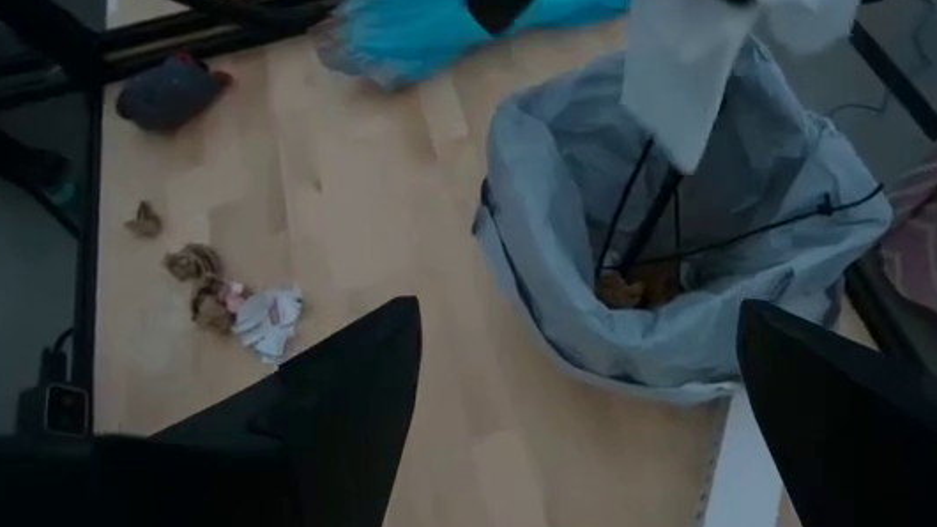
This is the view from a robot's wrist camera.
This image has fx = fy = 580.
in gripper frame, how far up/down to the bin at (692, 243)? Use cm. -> It's 13.8 centimetres down in the gripper's frame.
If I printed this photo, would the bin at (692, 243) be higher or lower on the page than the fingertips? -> The bin at (692, 243) is higher in the photo.
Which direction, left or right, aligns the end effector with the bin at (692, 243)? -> Right, that's it.
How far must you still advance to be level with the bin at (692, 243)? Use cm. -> 37.9 centimetres or so.
